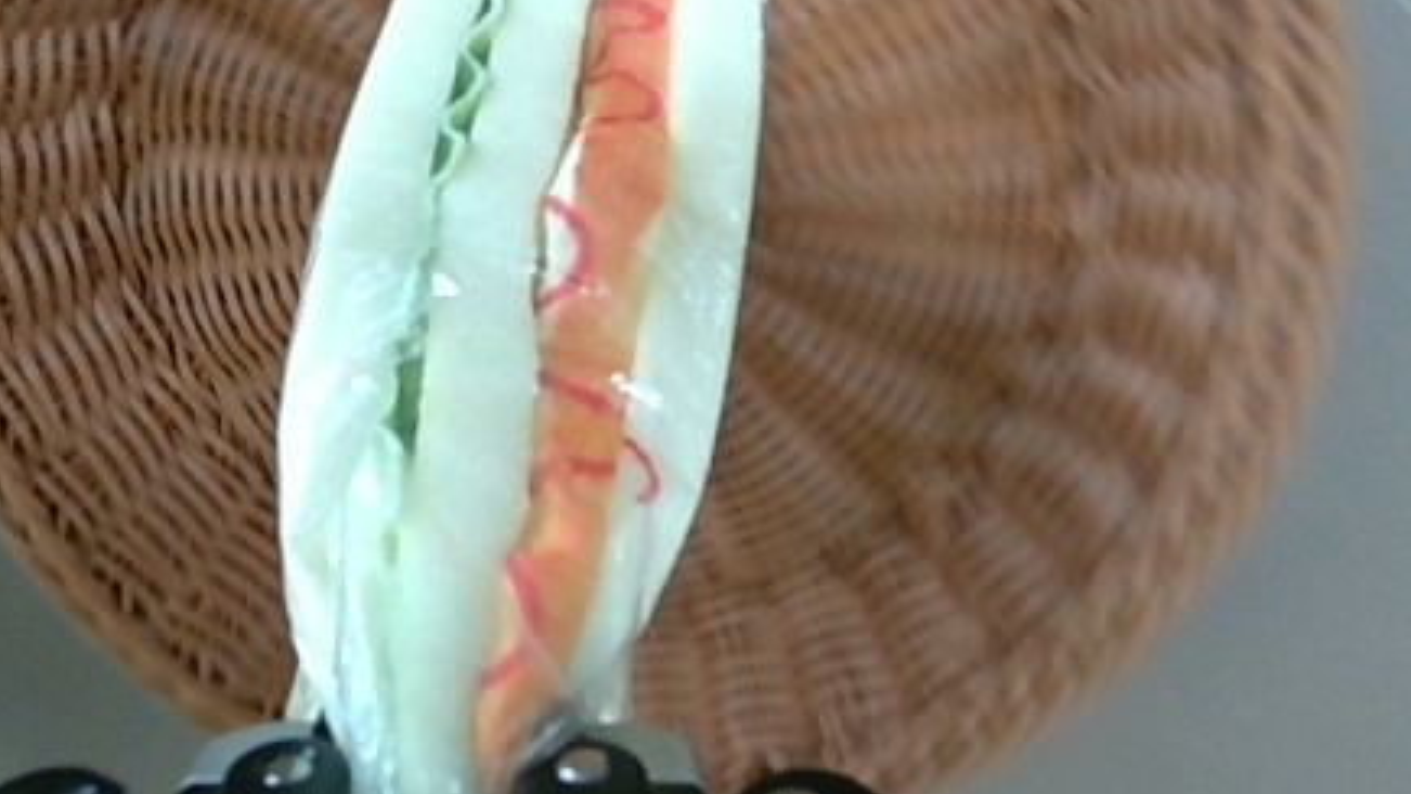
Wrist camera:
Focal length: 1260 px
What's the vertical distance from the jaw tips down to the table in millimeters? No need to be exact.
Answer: 153 mm
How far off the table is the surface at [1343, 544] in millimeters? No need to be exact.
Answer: 0 mm
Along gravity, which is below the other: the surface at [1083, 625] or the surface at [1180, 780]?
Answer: The surface at [1180, 780]
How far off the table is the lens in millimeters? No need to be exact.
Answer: 295 mm
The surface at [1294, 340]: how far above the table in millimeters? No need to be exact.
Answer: 61 mm
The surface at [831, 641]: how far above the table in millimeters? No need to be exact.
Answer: 31 mm
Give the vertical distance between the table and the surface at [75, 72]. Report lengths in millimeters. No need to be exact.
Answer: 22 mm
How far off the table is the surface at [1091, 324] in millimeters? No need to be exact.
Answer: 25 mm
